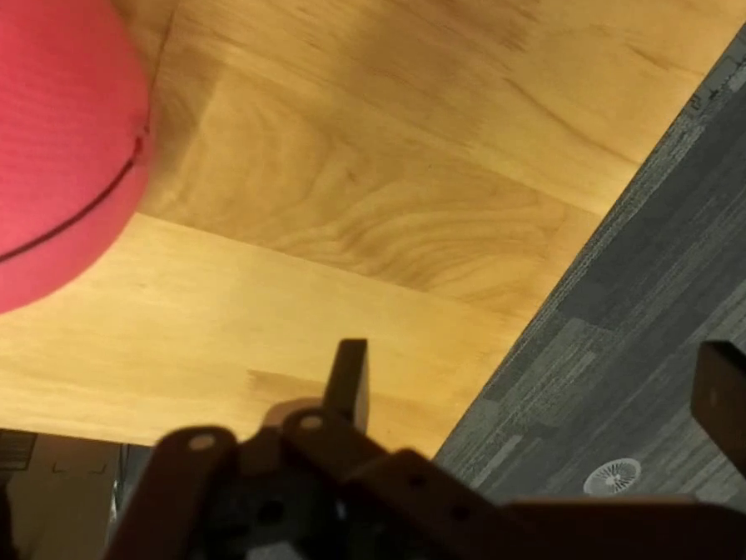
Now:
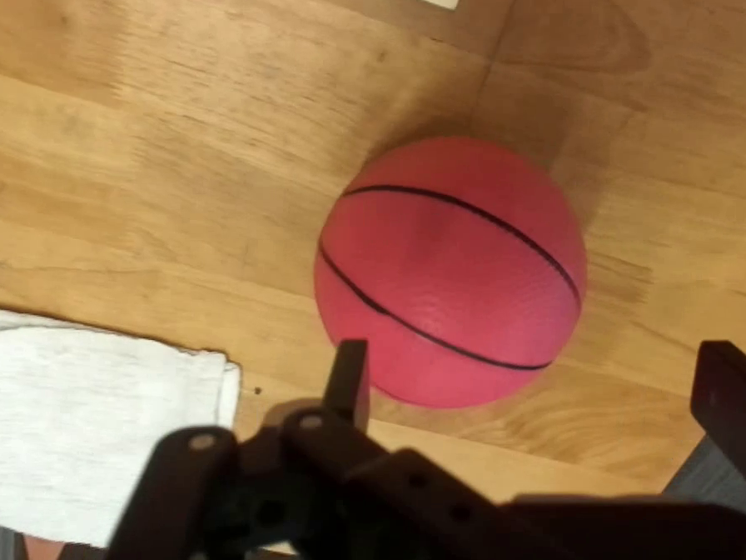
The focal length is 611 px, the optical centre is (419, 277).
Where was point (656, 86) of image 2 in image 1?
out of view
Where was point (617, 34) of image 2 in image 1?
out of view
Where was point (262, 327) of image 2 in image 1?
out of view
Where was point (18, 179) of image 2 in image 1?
out of view
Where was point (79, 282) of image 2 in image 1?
out of view
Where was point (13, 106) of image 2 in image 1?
out of view
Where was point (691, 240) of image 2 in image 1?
out of view
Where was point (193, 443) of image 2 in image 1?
on the gripper
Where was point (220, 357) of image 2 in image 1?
out of view
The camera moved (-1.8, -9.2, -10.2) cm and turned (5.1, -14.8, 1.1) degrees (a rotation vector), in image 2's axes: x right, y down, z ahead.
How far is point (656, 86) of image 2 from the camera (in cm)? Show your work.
Match in image 1: out of view, so can't triangulate
Estimated depth ~ 29.7 cm
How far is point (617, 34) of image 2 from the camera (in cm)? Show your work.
Match in image 1: out of view, so can't triangulate
Estimated depth ~ 28.5 cm
